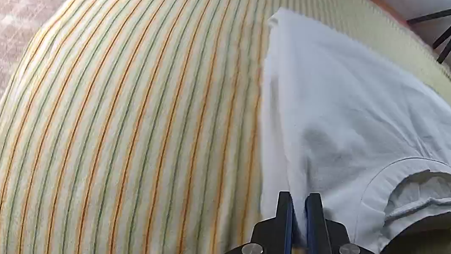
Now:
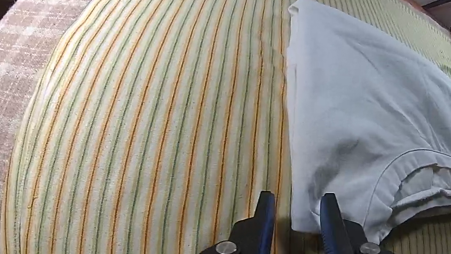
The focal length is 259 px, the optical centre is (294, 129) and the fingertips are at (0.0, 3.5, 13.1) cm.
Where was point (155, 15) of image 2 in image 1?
[134, 14]
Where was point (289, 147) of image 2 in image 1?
[261, 162]
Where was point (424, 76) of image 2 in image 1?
[407, 89]
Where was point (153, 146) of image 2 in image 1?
[121, 155]
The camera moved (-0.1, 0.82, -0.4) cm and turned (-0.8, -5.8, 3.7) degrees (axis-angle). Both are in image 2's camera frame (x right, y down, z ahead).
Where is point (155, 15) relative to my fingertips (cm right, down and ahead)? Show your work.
Match in image 1: (134, 14)
Lens distortion: noticeable, but triangulation still works here
Without the rotation = (134, 14) rotated by (0.8, 5.8, -3.7) degrees = (161, 25)
Shift in y = 25 − 15 = 10 px
Pixels from centre = 25 − 129 = -104 px
Depth = (focal length × move down − pixels from centre × move ahead) ÷ shift = (259 × 0.82 − (-104) × (-0.4)) ÷ 10 = (212.38 − 41.6) ÷ 10 = 170.78 ÷ 10 = 17.1 cm
Right of the camera ≈ -11.1 cm
Down from the camera ≈ -9.1 cm
Offset = (right, down, depth) − fingertips = (-11.1, -9.1, 17.1) − (0.0, 3.5, 13.1) = (-11.1, -12.6, 4.0) cm
Between the fingers? no
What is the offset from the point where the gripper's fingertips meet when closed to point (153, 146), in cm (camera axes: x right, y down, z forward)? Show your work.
Match in image 1: (121, 155)
Lens distortion: too large to triangulate
Estimated depth ≈ 12.7 cm
Right of the camera ≈ -7.7 cm
Down from the camera ≈ 0.9 cm
Offset = (right, down, depth) − fingertips = (-7.7, 0.9, 12.7) − (0.0, 3.5, 13.1) = (-7.7, -2.6, -0.4) cm
Between the fingers? no
